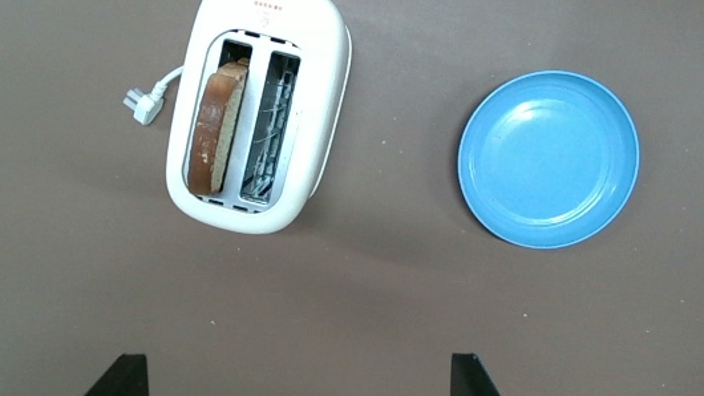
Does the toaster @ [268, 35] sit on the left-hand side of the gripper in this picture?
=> yes
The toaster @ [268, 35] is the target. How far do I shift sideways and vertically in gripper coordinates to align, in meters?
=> left: 0.044m, then up: 0.151m
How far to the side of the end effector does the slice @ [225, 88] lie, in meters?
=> left: 0.072m
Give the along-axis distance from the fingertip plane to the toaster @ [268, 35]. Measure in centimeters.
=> about 27.5cm
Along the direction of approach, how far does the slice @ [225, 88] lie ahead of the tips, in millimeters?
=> about 232mm
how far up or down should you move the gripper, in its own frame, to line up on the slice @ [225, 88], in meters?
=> up: 0.104m
